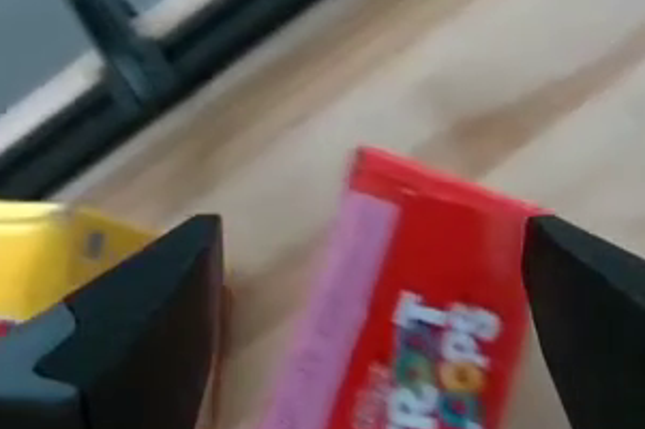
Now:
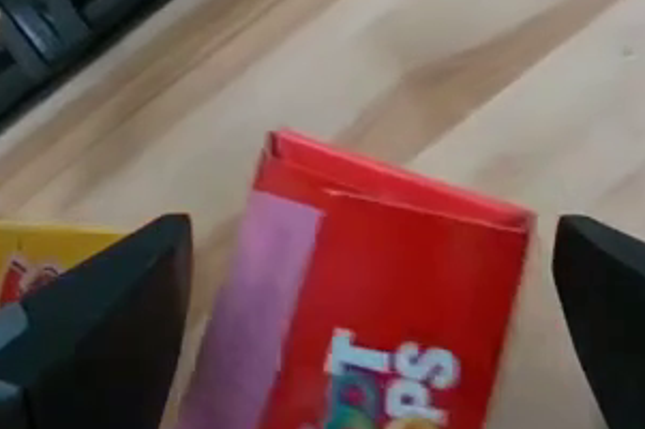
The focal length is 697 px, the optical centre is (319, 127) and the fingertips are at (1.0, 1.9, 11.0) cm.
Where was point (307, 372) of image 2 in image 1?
[381, 323]
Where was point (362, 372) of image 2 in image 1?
[424, 325]
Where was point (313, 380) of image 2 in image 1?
[385, 329]
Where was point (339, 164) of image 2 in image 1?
[411, 171]
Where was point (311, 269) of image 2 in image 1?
[388, 248]
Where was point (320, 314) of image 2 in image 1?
[394, 280]
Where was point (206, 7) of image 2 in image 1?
[275, 66]
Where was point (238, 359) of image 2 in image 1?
[331, 312]
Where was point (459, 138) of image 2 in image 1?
[494, 179]
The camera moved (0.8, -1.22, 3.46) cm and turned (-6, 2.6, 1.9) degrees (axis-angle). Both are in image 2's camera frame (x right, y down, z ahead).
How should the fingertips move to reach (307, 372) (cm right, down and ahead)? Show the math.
Same point in image 1: (381, 323)
Lens distortion: small
With the camera's turn undone = (381, 323) rotated by (6, -2.6, -1.9) degrees = (353, 244)
Shift in y = 244 - 372 = -128 px
Pixels from centre = 244 - 127 = 117 px
Depth = (focal length × move down - pixels from centre × move ahead) / shift = (697 × (-1.22) - 117 × 3.46) / (-128) = (-850.34 - 404.82) / (-128) = -1255.16 / (-128) = 9.8 cm
Right of the camera = (x - centre x) × depth / focal length = (307 - 319) × 9.8 / 697 = -0.2 cm
Down from the camera = (y - centre y) × depth / focal length = (372 - 127) × 9.8 / 697 = 3.4 cm
From the fingertips = (right, down, depth) - fingertips = (-0.2, 3.4, 9.8) - (1.0, 1.9, 11.0) = (-1.2, 1.5, -1.2) cm
Would the fingertips close on that exact spot? maybe
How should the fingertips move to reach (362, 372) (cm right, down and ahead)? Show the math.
Same point in image 1: (424, 325)
Lens distortion: small
With the camera's turn undone = (424, 325) rotated by (6, -2.6, -1.9) degrees = (395, 244)
Shift in y = 244 - 372 = -128 px
Pixels from centre = 244 - 127 = 117 px
Depth = (focal length × move down - pixels from centre × move ahead) / shift = (697 × (-1.22) - 117 × 3.46) / (-128) = (-850.34 - 404.82) / (-128) = -1255.16 / (-128) = 9.8 cm
Right of the camera = (x - centre x) × depth / focal length = (362 - 319) × 9.8 / 697 = 0.6 cm
Down from the camera = (y - centre y) × depth / focal length = (372 - 127) × 9.8 / 697 = 3.4 cm
From the fingertips = (right, down, depth) - fingertips = (0.6, 3.4, 9.8) - (1.0, 1.9, 11.0) = (-0.4, 1.5, -1.2) cm
Would the fingertips close on that exact spot? maybe
